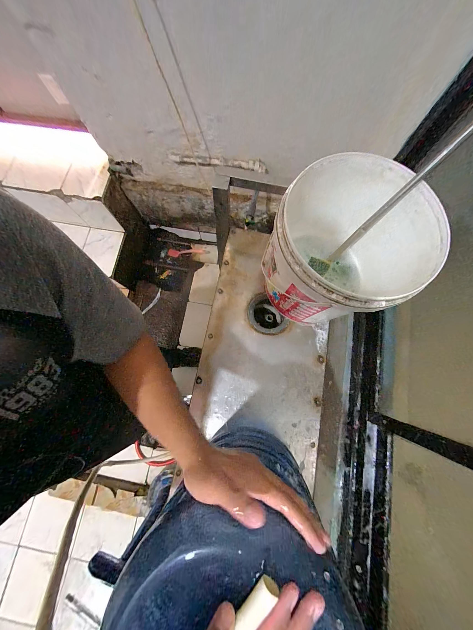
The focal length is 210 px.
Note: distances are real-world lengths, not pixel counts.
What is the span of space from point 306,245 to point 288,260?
13.42 inches

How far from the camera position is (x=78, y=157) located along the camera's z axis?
0.987 meters

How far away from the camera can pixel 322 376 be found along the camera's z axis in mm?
621

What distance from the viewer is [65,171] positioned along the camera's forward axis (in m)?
1.006

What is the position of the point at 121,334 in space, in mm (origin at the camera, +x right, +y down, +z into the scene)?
(-180, 30, 337)

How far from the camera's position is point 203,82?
62.2cm

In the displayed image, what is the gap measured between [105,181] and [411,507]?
5.889 ft

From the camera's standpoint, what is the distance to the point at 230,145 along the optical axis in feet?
3.001

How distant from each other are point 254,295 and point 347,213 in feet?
1.083

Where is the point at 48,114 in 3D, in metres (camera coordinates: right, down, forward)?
(-0.776, -0.832, 0.885)

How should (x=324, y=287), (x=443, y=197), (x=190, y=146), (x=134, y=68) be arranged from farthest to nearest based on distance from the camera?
(x=190, y=146) > (x=134, y=68) > (x=443, y=197) > (x=324, y=287)

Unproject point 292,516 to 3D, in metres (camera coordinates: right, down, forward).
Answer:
(0.059, 0.212, 0.226)

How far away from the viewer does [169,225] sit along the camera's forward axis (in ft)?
4.385

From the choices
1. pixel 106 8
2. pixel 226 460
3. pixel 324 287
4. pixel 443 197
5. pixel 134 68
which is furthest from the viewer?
pixel 134 68

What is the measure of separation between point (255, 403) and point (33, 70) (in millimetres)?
1392

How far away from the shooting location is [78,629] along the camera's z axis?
0.519m

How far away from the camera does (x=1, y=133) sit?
3.168ft

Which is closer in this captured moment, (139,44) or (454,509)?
(139,44)

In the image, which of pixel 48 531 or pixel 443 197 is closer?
pixel 443 197

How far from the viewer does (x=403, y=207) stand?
0.469 m

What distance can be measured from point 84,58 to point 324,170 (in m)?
0.810

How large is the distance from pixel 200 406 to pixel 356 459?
0.443 metres

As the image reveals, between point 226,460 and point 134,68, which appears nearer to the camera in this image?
point 226,460
